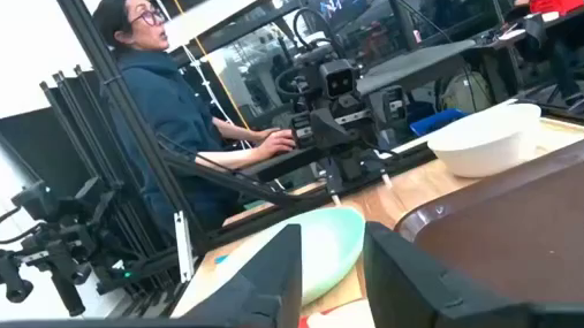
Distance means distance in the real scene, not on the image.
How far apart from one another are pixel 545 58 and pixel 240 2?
241.2 cm

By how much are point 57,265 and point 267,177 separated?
1.926 ft

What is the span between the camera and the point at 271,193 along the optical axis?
784mm

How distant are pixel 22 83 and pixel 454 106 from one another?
330.5cm

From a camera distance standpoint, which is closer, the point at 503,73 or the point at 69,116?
the point at 69,116

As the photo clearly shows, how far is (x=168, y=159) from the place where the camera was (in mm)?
772

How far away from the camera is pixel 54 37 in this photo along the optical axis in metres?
2.677

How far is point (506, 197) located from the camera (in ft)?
1.597

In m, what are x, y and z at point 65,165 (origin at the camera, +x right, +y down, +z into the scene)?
(-1.575, 0.009, 2.597)

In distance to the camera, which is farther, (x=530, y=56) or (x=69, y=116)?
(x=530, y=56)

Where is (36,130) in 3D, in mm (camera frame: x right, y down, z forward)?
(-1715, -223, 2512)

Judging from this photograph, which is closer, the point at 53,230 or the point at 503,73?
the point at 53,230

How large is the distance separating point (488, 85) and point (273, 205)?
2.700 m

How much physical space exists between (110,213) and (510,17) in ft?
8.543

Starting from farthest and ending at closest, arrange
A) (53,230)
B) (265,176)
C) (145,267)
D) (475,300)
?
1. (265,176)
2. (145,267)
3. (53,230)
4. (475,300)

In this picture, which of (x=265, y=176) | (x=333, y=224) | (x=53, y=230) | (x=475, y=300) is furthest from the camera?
(x=265, y=176)

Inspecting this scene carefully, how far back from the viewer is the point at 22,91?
2414mm

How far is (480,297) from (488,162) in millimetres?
554

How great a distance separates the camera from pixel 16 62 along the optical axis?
2414 millimetres

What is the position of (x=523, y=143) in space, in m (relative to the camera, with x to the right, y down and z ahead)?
(0.333, -0.030, 0.533)

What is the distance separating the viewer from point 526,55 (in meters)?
2.908

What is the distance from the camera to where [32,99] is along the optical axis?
2.450 m

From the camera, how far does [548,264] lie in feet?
1.138
